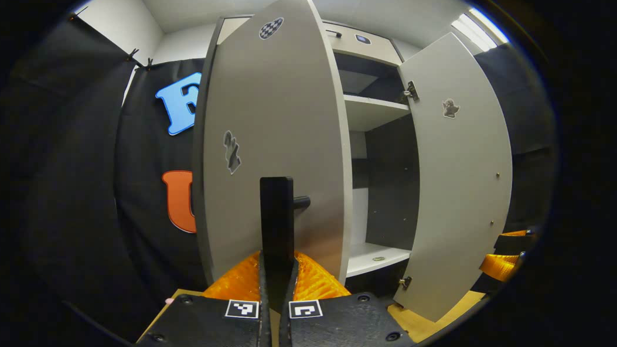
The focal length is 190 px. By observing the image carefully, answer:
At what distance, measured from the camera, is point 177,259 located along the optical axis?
1.772ft

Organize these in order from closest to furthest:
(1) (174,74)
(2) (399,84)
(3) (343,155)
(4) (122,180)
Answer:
(3) (343,155) → (2) (399,84) → (4) (122,180) → (1) (174,74)

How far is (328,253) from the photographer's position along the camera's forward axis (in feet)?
0.477

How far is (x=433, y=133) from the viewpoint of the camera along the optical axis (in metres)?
0.335

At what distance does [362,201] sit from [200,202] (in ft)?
1.631

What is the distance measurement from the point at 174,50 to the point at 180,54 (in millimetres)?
73

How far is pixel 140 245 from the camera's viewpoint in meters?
0.478

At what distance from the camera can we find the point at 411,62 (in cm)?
33.7

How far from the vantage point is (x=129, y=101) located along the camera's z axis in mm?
500

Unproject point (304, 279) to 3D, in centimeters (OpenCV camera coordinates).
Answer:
(0.0, 7.5, 9.9)

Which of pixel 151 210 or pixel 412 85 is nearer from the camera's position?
pixel 412 85

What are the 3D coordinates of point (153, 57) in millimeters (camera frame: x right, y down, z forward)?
(-817, -742, 558)

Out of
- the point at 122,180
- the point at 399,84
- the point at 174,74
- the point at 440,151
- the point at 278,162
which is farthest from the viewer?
the point at 174,74

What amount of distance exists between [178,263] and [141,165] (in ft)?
1.589

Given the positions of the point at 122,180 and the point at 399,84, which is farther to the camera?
the point at 122,180

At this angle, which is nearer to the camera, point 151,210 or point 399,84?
point 399,84

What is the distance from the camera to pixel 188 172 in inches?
23.70

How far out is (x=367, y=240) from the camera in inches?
23.80

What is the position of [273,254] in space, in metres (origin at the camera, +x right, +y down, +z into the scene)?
(-0.023, 0.068, 0.124)

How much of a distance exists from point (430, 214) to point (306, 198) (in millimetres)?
339

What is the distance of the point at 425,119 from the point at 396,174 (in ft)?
0.657

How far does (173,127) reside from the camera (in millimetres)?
595

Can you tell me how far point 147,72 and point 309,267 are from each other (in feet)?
3.676
